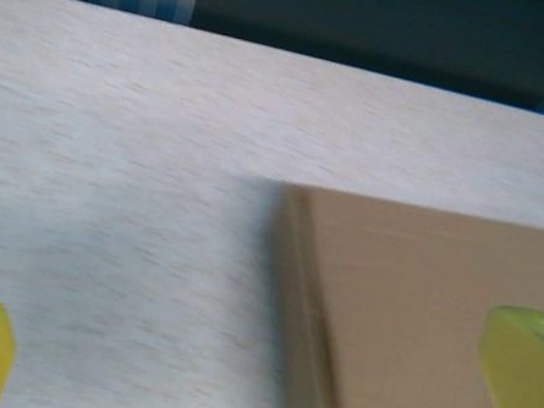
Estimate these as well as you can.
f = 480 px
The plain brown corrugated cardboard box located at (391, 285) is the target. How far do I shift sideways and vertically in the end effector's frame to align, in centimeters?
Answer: 8.5 cm right, then 11.9 cm down
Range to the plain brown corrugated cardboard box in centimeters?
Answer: Roughly 27.5 cm
